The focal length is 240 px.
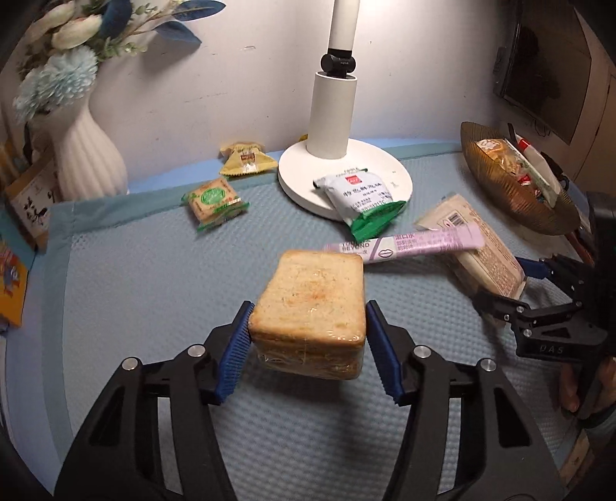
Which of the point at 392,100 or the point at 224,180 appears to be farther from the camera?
the point at 392,100

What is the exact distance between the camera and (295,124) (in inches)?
12.19

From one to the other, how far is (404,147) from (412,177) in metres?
0.08

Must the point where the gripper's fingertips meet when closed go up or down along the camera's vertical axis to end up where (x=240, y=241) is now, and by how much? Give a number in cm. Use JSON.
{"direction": "up", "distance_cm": 4.1}

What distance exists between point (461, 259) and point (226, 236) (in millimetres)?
209

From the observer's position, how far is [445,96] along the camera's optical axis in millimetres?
336

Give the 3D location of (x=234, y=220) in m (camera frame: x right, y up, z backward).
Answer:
(-0.069, 0.026, -0.218)

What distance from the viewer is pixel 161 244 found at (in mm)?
193

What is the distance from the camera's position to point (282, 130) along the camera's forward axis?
12.20 inches

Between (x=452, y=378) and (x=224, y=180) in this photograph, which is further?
(x=224, y=180)

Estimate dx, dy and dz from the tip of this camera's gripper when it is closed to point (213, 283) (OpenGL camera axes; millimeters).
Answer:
(-74, 6, -45)

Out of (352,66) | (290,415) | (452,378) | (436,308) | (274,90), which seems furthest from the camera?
(274,90)

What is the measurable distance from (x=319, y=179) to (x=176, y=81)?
0.22 metres

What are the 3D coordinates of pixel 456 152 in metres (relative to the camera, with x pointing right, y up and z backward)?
(0.281, 0.180, -0.356)

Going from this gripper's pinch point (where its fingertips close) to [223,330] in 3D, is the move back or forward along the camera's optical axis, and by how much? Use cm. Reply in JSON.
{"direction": "back", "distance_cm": 4.0}

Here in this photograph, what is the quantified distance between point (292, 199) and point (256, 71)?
177 millimetres

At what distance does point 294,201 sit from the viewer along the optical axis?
9.43 inches

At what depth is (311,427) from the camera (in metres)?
0.12

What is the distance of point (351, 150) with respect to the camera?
0.930 feet

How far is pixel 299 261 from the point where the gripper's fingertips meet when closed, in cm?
2.8

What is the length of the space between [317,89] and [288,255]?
0.608ft

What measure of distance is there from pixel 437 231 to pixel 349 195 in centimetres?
8.3

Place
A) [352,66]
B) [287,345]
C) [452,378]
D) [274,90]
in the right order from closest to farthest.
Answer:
[452,378], [287,345], [352,66], [274,90]

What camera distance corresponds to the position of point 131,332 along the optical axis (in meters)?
0.14

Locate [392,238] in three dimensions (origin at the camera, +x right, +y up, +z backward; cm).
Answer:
(6.9, 0.8, -18.3)

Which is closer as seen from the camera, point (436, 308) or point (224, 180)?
point (436, 308)

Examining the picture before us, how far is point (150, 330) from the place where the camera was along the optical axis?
0.471ft
